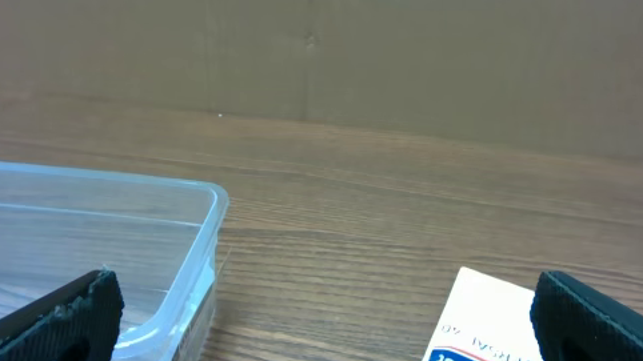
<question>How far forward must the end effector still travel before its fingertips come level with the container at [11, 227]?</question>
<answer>The container at [11, 227] lies ahead of the gripper tips, along the gripper axis, by 19.4 centimetres.</answer>
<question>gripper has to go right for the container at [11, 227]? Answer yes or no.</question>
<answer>No</answer>
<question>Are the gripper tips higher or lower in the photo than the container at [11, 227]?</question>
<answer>In the photo, the gripper tips appear lower than the container at [11, 227].</answer>
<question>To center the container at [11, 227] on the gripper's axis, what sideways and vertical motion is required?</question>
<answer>To center the container at [11, 227] on the tool axis, the gripper moves 23.6 centimetres to the left and 12.6 centimetres down.</answer>
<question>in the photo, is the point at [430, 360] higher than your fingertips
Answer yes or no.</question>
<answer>No.</answer>
